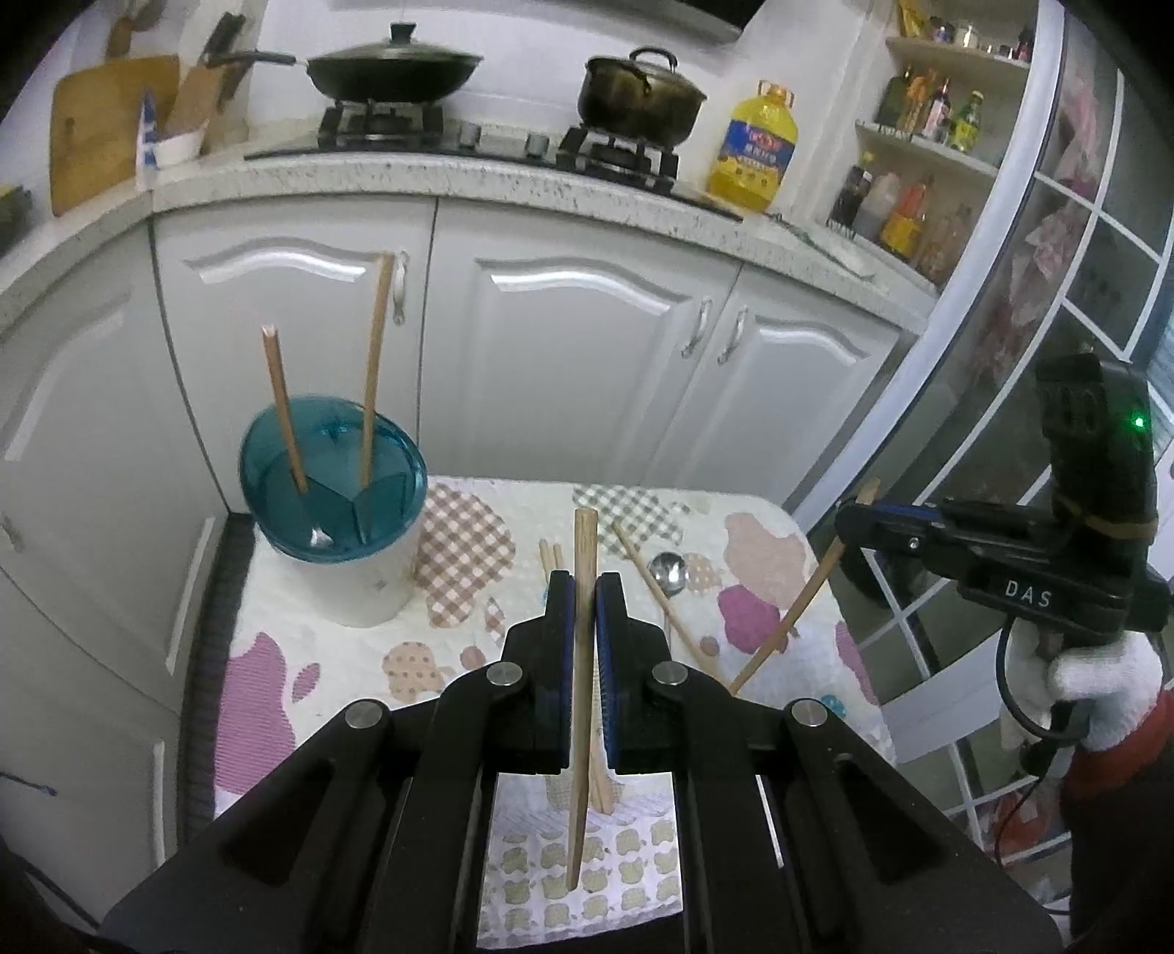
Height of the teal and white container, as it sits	13.3 cm
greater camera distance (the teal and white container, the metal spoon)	The metal spoon
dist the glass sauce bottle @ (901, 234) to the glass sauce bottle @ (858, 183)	23.3 cm
